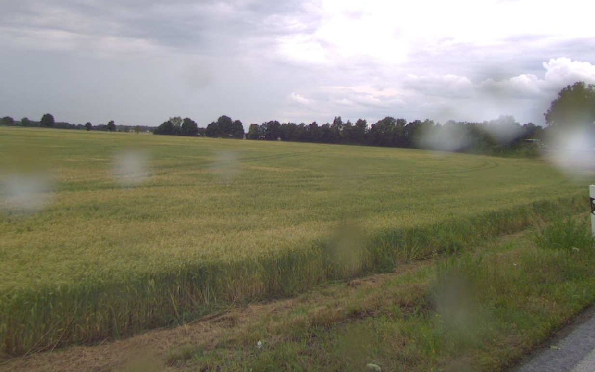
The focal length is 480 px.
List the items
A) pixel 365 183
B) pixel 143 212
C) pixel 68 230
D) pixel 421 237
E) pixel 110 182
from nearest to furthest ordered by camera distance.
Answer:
1. pixel 68 230
2. pixel 421 237
3. pixel 143 212
4. pixel 110 182
5. pixel 365 183

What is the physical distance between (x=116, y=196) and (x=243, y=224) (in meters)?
6.99

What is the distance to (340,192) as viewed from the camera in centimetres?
1977

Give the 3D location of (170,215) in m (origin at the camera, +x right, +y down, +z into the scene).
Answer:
(-3.28, 0.73, 12.16)

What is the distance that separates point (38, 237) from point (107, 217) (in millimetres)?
2968

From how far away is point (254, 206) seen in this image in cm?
1496

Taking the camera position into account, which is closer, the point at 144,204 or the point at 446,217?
the point at 446,217

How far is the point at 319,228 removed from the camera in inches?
443

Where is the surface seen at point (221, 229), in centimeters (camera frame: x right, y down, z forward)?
(-176, 95, 1094)

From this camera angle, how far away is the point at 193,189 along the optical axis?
19.1 m

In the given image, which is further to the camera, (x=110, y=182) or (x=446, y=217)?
(x=110, y=182)

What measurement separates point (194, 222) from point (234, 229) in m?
1.16

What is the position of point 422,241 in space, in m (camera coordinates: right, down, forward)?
(2.77, 1.19, 11.14)

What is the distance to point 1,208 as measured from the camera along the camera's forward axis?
39.3ft

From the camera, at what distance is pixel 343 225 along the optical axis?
11765mm

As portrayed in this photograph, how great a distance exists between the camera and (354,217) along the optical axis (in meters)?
13.5

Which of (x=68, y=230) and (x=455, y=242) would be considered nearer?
(x=68, y=230)

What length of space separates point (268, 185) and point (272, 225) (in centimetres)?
1090

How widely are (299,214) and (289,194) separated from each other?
517 cm

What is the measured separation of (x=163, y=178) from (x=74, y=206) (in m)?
10.2

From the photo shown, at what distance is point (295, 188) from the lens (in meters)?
21.6

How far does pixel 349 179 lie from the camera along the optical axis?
29.1m

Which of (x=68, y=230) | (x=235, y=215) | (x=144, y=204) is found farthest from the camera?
(x=144, y=204)
